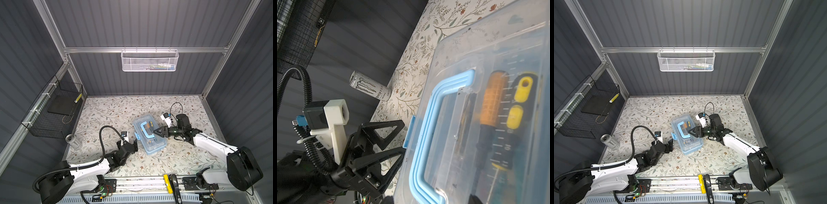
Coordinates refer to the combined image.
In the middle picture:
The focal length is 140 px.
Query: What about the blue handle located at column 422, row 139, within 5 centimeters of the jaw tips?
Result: nope
